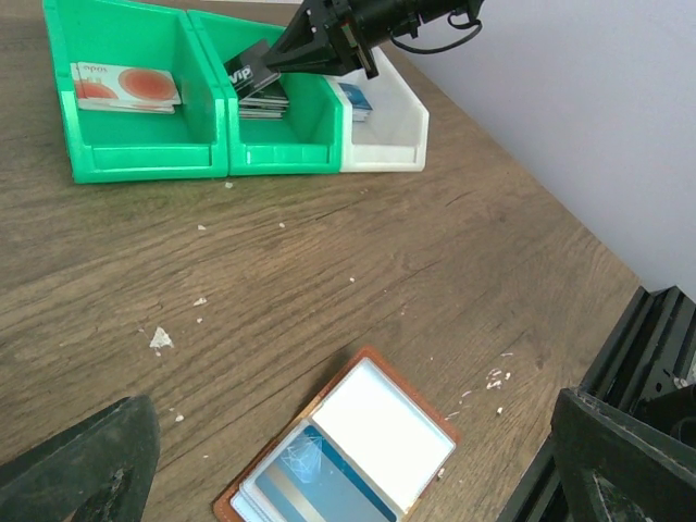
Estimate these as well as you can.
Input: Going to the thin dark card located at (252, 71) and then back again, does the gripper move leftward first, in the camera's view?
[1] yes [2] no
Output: 1
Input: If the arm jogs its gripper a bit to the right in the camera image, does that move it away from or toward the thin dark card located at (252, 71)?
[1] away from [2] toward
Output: 1
